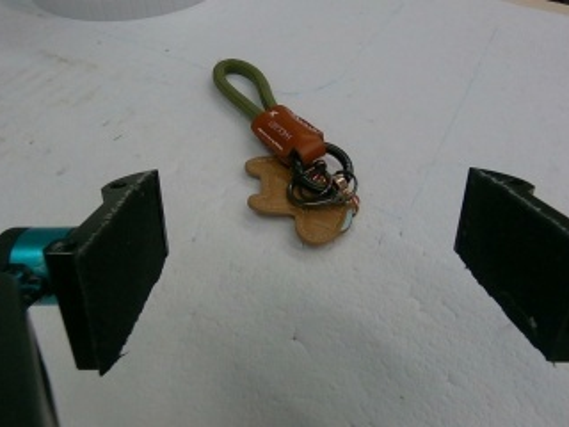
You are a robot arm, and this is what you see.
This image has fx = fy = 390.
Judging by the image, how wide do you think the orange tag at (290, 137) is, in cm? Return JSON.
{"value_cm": 2.1}

